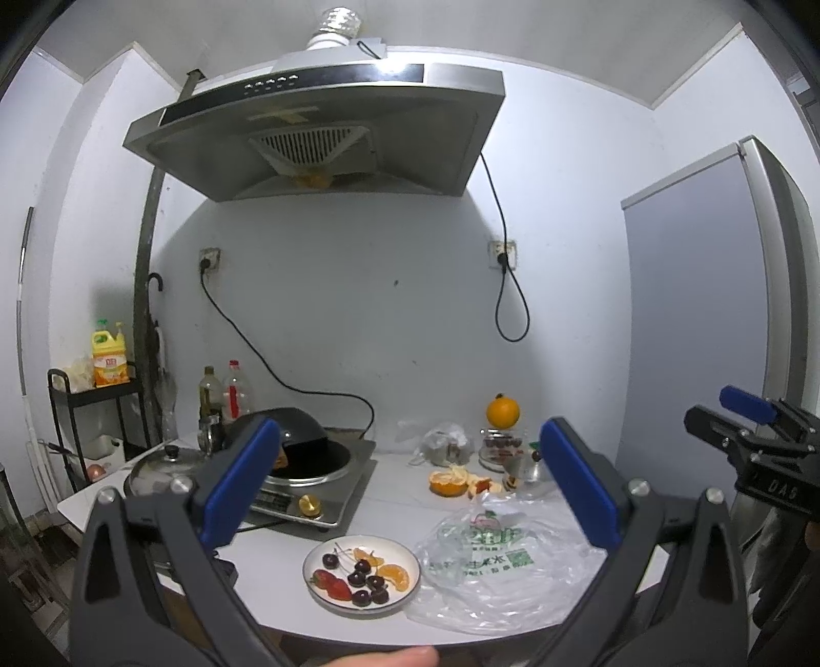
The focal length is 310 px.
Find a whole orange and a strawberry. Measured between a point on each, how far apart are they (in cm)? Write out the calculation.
Whole orange: at (503, 410), depth ≈ 80.4 cm
Strawberry: at (334, 589), depth ≈ 33.1 cm
Difference across the image ≈ 39.6 cm
Depth difference = 80.4 − 33.1 = 47.3 cm
Distance = √(difference across the image² + depth difference²) = √(39.6² + 47.3²) = 61.7 cm
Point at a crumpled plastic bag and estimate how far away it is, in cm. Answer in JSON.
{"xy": [505, 570], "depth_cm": 40.4}
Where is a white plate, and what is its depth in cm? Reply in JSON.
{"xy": [400, 552], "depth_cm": 44.1}
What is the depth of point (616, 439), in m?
0.955
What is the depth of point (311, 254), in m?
0.947
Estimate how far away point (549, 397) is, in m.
0.953
